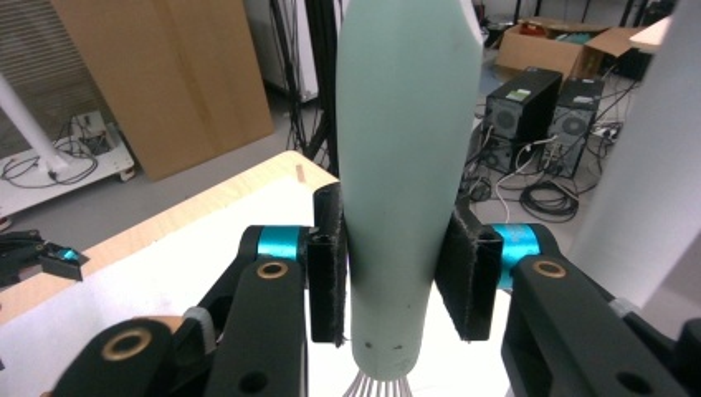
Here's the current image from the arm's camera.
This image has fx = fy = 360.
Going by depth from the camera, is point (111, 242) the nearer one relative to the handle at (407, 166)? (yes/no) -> no
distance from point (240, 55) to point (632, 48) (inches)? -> about 93.1 in
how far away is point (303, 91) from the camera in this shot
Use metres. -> about 2.133 m
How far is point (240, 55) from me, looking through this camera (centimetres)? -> about 184.4 cm
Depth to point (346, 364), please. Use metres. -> about 0.410 m
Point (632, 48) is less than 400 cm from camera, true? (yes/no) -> yes
